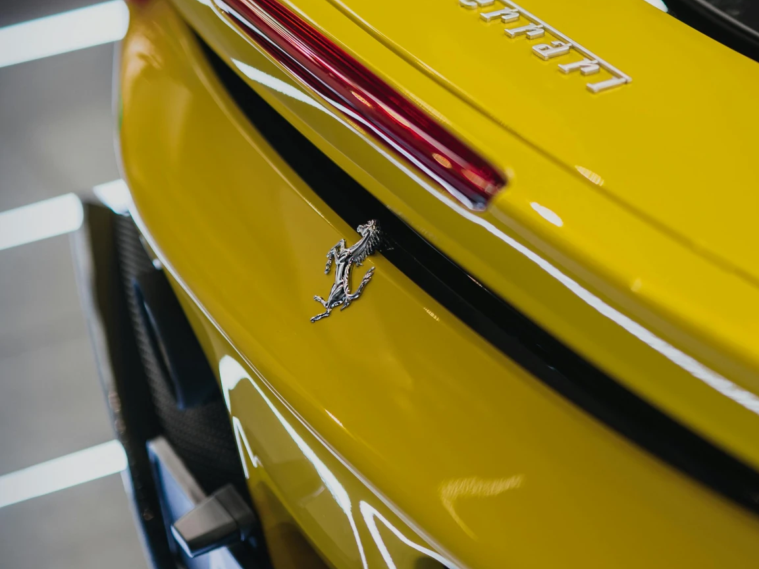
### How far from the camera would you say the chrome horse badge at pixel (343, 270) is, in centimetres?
Roughly 196.4 cm from the viewpoint.

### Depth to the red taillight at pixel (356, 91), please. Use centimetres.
192.2 cm, roughly.

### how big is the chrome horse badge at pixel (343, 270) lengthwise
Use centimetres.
I'd put the chrome horse badge at pixel (343, 270) at 9.1 cm.

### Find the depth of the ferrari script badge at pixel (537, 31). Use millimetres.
The depth is 1968 mm.

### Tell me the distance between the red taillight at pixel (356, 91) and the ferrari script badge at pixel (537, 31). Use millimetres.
That's roughly 162 mm.

